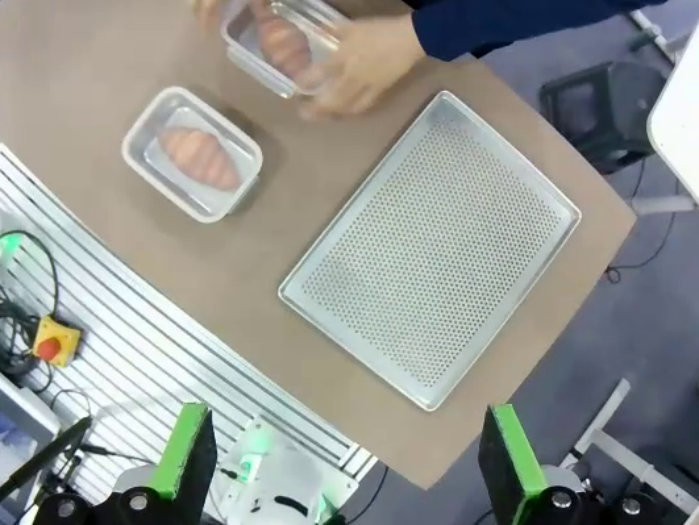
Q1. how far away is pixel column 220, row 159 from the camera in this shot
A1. Around 676 millimetres

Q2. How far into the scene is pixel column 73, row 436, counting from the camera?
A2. Around 697 millimetres

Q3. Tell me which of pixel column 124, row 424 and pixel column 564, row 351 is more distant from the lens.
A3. Pixel column 564, row 351

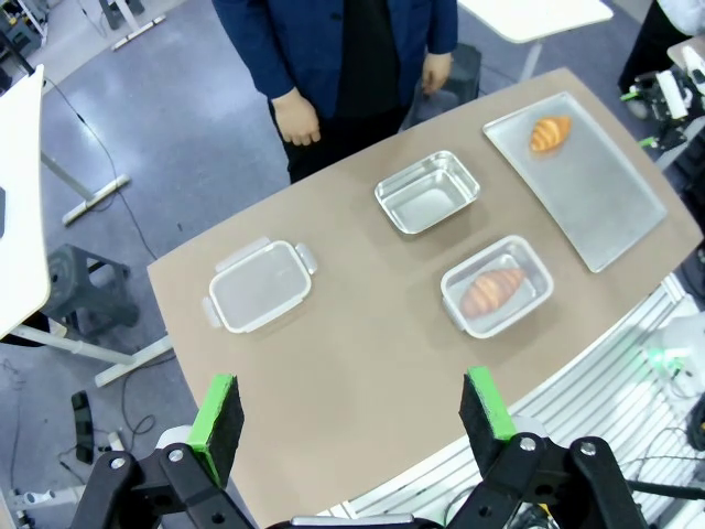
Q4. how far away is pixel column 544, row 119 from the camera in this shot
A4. Around 796 millimetres

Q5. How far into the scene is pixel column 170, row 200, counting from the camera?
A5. Around 1898 millimetres

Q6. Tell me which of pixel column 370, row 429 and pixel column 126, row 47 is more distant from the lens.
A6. Pixel column 126, row 47

